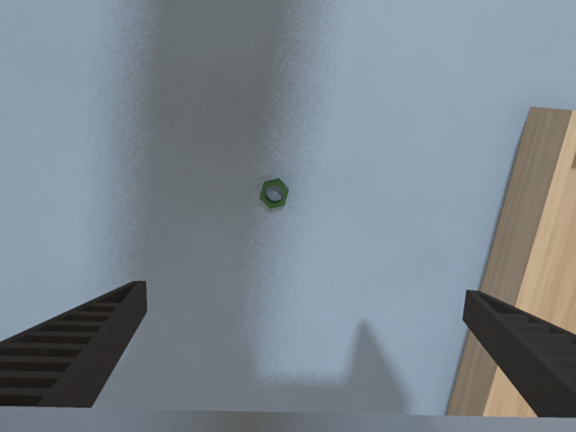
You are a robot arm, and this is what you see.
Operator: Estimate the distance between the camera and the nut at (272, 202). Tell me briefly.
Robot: 23 cm.
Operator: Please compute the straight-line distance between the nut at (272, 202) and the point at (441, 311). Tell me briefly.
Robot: Roughly 11 cm in a straight line.
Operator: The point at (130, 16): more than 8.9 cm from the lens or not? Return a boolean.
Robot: True
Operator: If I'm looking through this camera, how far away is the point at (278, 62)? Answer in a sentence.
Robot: I'd estimate 22 cm.
